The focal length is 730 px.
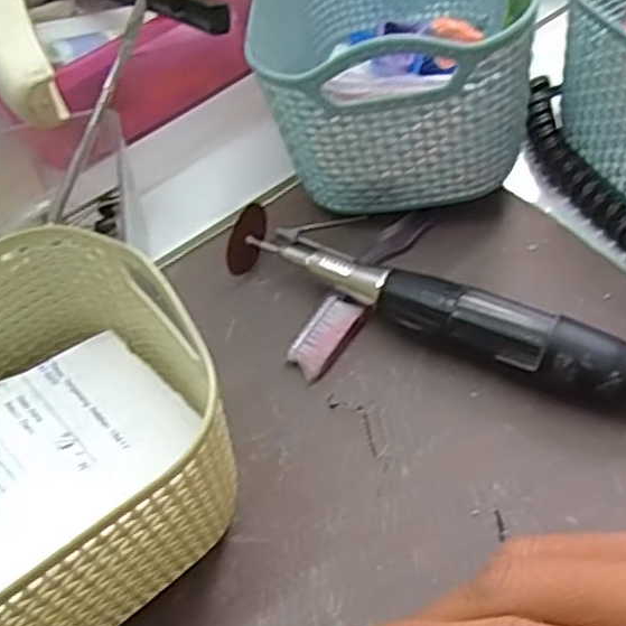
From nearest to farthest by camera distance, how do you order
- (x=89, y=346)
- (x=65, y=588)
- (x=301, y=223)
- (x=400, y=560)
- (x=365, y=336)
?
(x=65, y=588)
(x=400, y=560)
(x=89, y=346)
(x=365, y=336)
(x=301, y=223)

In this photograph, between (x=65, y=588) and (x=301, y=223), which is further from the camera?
(x=301, y=223)

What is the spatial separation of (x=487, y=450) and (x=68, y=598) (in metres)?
0.161

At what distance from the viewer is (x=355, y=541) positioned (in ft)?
0.872

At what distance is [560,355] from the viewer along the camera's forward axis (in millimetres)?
275

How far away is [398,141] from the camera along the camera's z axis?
30.9 centimetres

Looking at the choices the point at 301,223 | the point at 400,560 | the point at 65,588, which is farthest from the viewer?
the point at 301,223

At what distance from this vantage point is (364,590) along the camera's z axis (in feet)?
0.836

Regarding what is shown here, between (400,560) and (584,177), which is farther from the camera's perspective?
(584,177)

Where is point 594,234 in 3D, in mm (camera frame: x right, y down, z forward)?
(132, -36, 345)

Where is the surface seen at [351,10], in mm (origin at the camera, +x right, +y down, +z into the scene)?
(22, -171, 433)

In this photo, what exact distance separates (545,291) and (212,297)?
15.1 cm

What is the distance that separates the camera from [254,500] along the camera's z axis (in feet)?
0.917

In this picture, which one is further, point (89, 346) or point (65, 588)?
point (89, 346)

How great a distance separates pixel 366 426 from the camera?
29.3 cm

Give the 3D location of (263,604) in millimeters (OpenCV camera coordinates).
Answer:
(-18, 105, 256)

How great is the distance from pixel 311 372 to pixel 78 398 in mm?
92

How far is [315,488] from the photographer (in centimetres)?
27.9

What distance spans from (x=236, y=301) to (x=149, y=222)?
0.068 meters

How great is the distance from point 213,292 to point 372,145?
0.099 meters

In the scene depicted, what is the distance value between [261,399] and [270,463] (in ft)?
0.099

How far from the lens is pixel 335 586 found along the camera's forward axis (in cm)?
25.7

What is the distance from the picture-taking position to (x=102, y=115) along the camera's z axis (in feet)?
1.087
